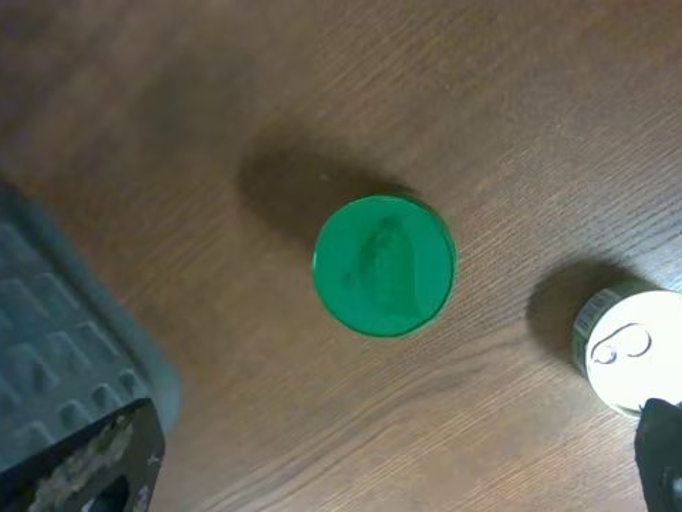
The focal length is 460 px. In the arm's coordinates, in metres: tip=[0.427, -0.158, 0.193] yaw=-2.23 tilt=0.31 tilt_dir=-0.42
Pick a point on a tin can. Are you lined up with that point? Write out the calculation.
Tin can: pixel (647, 349)
Where the gripper would land: (422, 298)
Gap right in the picture ≈ 0.125 m
Gap up in the picture ≈ -0.039 m
Picture right, in the arm's axes = (cos(yaw), sin(yaw)) = (cos(-2.23), sin(-2.23)) = (-0.612, -0.790)
Picture up, in the arm's axes = (-sin(yaw), cos(yaw)) = (0.790, -0.612)
Move = gap right × picture right + gap up × picture up = 0.125 × (-0.612, -0.790) + (-0.039) × (0.790, -0.612) = (-0.107, -0.075) m
Target = tip + move = (0.427, -0.158) + (-0.107, -0.075) = (0.320, -0.233) m
Distance to move = √((-0.107)² + (-0.075)²) = 0.131 m
Lined up (within 0.02 m)? 0.131 ≥ 0.02, so no
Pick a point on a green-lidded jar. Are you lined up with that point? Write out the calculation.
Green-lidded jar: pixel (382, 266)
Where the gripper would land: (422, 298)
Gap right in the picture ≈ -0.018 m
Gap up in the picture ≈ 0.014 m
Picture right, in the arm's axes = (cos(yaw), sin(yaw)) = (cos(-2.23), sin(-2.23)) = (-0.612, -0.790)
Picture up, in the arm's axes = (-sin(yaw), cos(yaw)) = (0.790, -0.612)
Move = gap right × picture right + gap up × picture up = -0.018 × (-0.612, -0.790) + 0.014 × (0.790, -0.612) = (0.022, 0.006) m
Target = tip + move = (0.427, -0.158) + (0.022, 0.006) = (0.449, -0.152) m
Distance to move = √(0.022² + 0.006²) = 0.023 m
Lined up (within 0.02 m)? 0.023 ≥ 0.02, so no
